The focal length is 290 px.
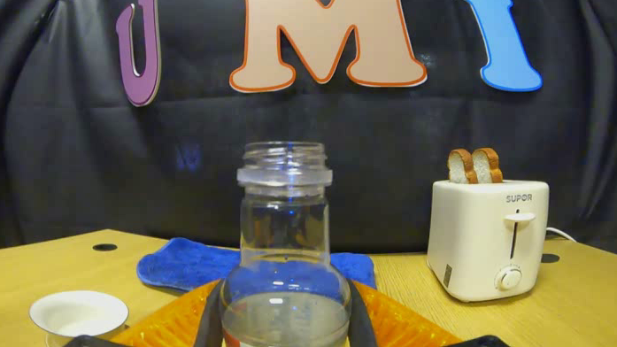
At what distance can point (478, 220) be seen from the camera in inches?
11.13

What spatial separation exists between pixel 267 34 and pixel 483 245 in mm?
531

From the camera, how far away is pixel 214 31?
0.512 m

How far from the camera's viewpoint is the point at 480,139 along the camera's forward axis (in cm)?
46.9

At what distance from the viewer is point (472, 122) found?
18.37 inches

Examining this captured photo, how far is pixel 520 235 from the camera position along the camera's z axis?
0.255 metres

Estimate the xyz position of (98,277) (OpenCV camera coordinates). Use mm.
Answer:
(-338, 199, 341)

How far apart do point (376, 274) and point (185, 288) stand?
0.294 m

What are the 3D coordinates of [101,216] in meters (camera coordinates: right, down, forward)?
(-0.516, 0.129, 0.565)

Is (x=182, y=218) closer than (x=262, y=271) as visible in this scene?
No

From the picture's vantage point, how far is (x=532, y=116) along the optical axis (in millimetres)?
441

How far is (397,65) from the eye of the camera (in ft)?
1.541

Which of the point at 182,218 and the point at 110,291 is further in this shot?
the point at 182,218

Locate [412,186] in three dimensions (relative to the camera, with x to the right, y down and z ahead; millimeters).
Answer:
(193, 28, 496)

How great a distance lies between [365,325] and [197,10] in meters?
0.696

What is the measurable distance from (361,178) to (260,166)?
16.49 inches

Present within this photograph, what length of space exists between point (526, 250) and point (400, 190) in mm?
274

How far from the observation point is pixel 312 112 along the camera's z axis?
1.652ft

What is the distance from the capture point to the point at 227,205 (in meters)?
0.554

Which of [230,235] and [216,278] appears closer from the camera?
[216,278]

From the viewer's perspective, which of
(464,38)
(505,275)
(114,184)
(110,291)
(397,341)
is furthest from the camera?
(114,184)

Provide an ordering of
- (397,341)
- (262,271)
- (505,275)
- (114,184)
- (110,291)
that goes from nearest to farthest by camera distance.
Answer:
(397,341) < (262,271) < (505,275) < (110,291) < (114,184)

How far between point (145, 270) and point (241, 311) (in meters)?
0.324
